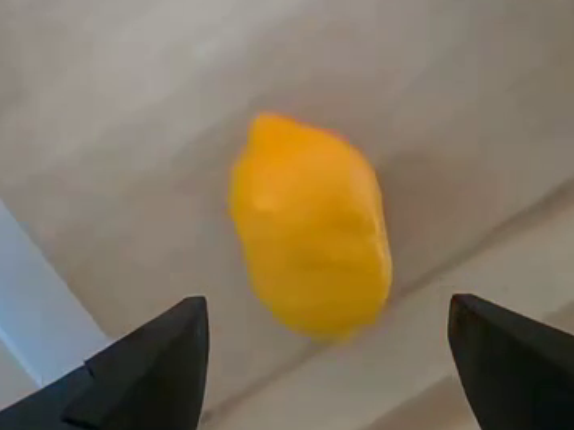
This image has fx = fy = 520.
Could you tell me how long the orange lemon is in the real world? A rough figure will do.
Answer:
Around 72 mm, longest side.
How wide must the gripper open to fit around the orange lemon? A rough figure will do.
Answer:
I'd say 45 mm.
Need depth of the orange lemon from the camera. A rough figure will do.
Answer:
151 mm from the camera.
